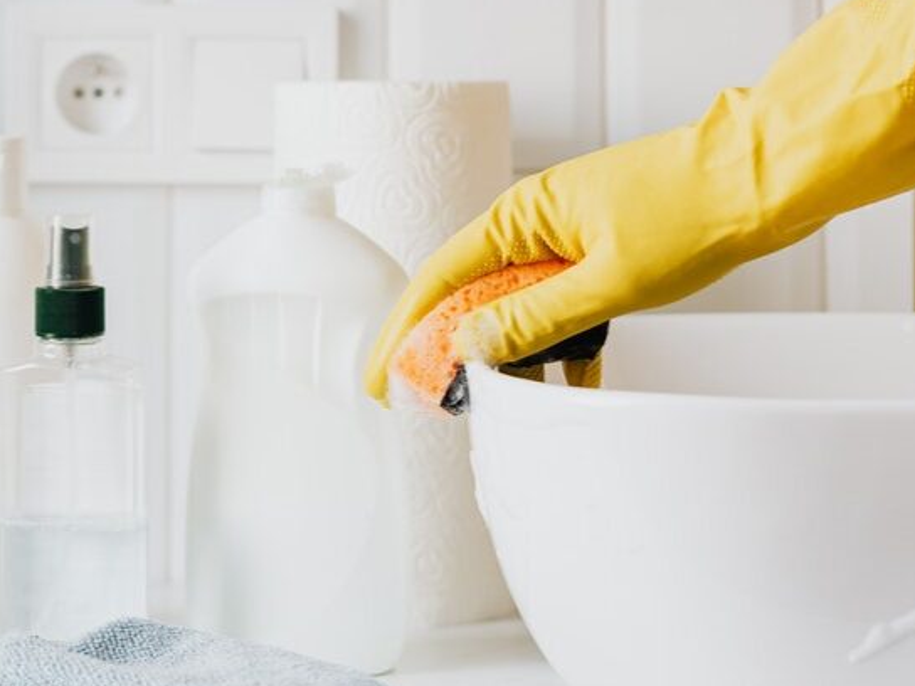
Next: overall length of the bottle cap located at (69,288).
4.6 cm.

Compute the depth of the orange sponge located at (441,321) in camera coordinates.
116.4 cm.

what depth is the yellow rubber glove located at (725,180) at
112.9 cm.

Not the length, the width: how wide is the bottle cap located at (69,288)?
2.7 cm.

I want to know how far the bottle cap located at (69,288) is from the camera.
118.5 cm.

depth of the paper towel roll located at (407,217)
133.0 cm.

